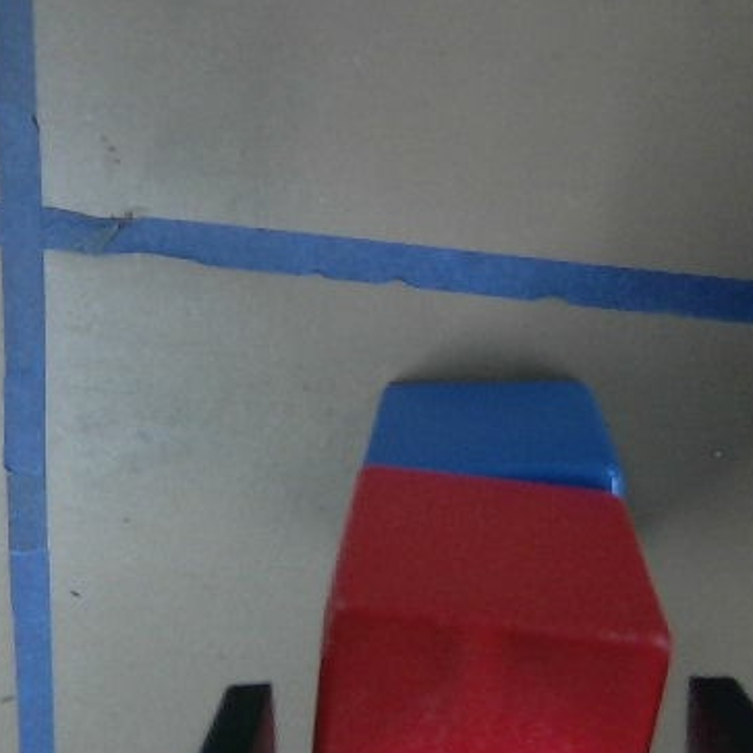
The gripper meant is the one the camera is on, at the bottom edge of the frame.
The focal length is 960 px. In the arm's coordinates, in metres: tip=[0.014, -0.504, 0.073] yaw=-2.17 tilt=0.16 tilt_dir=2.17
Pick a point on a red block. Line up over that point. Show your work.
Red block: at (496, 637)
Spot straight below the gripper: (477, 724)
Error right in the picture ≈ 0.003 m
Error up in the picture ≈ 0.026 m
Picture right, in the arm's axes = (cos(yaw), sin(yaw)) = (cos(-2.17), sin(-2.17)) = (-0.564, -0.826)
Picture up, in the arm's axes = (-sin(yaw), cos(yaw)) = (0.826, -0.564)
Move = error right * picture right + error up * picture up = 0.003 * (-0.564, -0.826) + 0.026 * (0.826, -0.564) = (0.020, -0.017) m
Goal = tip + move = (0.014, -0.504) + (0.020, -0.017) = (0.034, -0.521) m
Distance to move = sqrt(0.020^2 + (-0.017)^2) = 0.026 m
Lined up to begin with (within 0.02 m)? 0.026 >= 0.02, so no
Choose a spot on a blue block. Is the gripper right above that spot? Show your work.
Blue block: at (523, 430)
Spot straight below the gripper: (477, 724)
Error right in the picture ≈ 0.010 m
Error up in the picture ≈ 0.036 m
Picture right, in the arm's axes = (cos(yaw), sin(yaw)) = (cos(-2.17), sin(-2.17)) = (-0.564, -0.826)
Picture up, in the arm's axes = (-sin(yaw), cos(yaw)) = (0.826, -0.564)
Move = error right * picture right + error up * picture up = 0.010 * (-0.564, -0.826) + 0.036 * (0.826, -0.564) = (0.024, -0.029) m
Goal = tip + move = (0.014, -0.504) + (0.024, -0.029) = (0.038, -0.533) m
Distance to move = sqrt(0.024^2 + (-0.029)^2) = 0.038 m
Lined up (within 0.02 m)? 0.038 >= 0.02, so no
